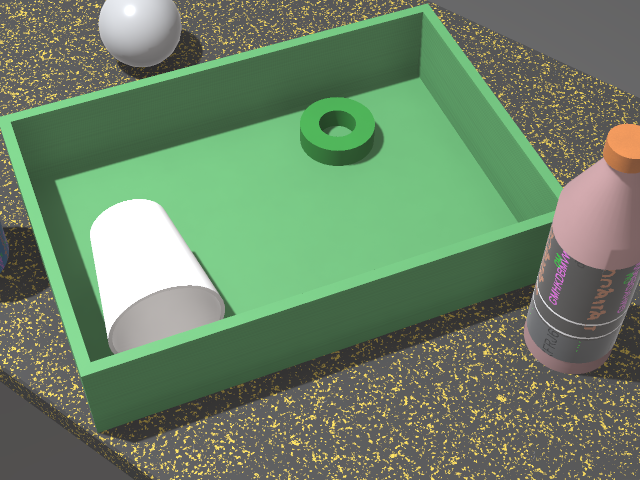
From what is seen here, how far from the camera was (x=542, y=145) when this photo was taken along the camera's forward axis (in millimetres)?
970

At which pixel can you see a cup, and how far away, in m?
[144,270], 0.772 m

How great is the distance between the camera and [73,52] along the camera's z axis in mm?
1041

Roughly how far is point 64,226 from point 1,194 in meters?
0.069

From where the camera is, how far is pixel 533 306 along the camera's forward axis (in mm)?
809

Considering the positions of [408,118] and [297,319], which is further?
[408,118]

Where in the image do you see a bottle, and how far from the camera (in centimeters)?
[589,261], 72.2 centimeters

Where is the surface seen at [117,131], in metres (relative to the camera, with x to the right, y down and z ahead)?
(-0.170, -0.091, 0.930)

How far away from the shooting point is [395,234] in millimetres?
902

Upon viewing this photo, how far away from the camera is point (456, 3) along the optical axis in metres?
2.092

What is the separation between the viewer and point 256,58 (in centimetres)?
93.0

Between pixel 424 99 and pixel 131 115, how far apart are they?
26.4 centimetres

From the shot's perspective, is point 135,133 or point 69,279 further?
point 135,133

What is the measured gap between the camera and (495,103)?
896mm

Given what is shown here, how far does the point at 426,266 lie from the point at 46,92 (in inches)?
16.40

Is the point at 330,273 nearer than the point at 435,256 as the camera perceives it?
No

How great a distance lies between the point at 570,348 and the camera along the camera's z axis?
2.618 feet

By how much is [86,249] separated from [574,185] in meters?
0.393

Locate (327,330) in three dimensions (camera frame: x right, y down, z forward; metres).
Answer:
(0.005, 0.066, 0.807)
